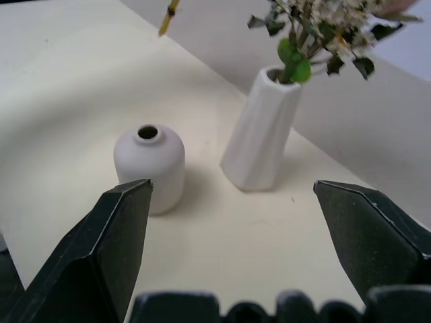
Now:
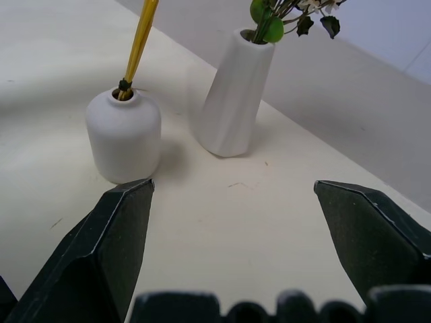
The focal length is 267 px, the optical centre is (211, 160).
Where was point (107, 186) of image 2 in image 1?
hidden
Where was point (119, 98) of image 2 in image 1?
[144, 136]
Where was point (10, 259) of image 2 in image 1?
hidden
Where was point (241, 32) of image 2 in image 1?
[268, 71]
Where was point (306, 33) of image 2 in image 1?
[337, 73]
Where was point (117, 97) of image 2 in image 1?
[142, 135]
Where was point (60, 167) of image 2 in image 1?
[91, 194]
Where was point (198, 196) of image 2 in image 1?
[218, 231]
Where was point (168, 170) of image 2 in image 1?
[191, 202]
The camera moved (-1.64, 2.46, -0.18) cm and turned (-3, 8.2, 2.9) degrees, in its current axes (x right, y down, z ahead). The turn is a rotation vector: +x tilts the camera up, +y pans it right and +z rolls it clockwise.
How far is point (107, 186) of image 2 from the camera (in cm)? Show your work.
Same point in image 1: hidden, so can't triangulate
Depth by eye: about 28.5 cm
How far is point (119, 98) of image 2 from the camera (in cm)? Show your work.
Same point in image 1: (144, 136)
Lens distortion: small
With the camera's turn undone = (144, 136) rotated by (3, -8.2, -2.9) degrees = (99, 125)
Parallax in y = 125 - 98 = 27 px
Pixels from centre = 125 - 160 = -35 px
Depth = (focal length * move down - pixels from centre * move ahead) / parallax = (267 * 2.46 - (-35) * (-0.18)) / 27 = (656.82 - 6.3) / 27 = 650.52 / 27 = 24.1 cm
